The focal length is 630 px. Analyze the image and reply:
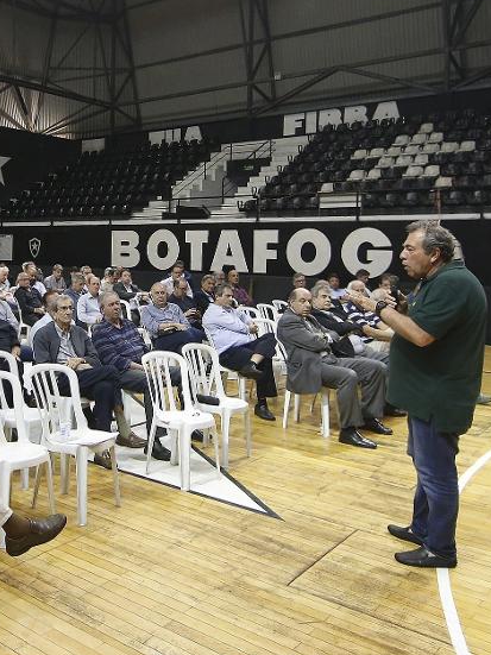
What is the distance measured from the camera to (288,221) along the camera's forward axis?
1092 cm

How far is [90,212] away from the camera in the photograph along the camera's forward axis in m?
14.3

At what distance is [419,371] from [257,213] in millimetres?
9093

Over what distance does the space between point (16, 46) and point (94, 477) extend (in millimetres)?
15329

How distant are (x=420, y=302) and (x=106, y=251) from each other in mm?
11683

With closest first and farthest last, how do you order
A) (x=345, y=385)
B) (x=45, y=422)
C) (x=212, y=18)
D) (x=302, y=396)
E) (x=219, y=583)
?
1. (x=219, y=583)
2. (x=45, y=422)
3. (x=345, y=385)
4. (x=302, y=396)
5. (x=212, y=18)

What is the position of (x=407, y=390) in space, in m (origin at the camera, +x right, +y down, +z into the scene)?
(0.69, 0.27, 2.68)

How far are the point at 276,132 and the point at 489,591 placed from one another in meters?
13.7

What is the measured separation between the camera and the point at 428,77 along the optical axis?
42.4ft

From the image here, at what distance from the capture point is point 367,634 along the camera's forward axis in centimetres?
232

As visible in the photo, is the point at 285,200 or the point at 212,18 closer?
the point at 285,200

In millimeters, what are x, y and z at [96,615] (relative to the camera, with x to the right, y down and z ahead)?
(-570, 1104, 2397)

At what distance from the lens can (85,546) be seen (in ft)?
9.78

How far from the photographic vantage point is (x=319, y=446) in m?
4.62

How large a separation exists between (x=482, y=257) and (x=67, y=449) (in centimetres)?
761

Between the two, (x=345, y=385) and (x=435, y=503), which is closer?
(x=435, y=503)

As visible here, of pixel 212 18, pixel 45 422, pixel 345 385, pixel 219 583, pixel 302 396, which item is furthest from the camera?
pixel 212 18

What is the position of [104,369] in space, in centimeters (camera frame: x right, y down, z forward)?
(-91, 27, 402)

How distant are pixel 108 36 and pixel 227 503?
16.2 metres

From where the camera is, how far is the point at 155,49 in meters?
16.2

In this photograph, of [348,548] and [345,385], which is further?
[345,385]

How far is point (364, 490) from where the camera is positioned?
12.4 ft

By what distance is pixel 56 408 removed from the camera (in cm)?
369
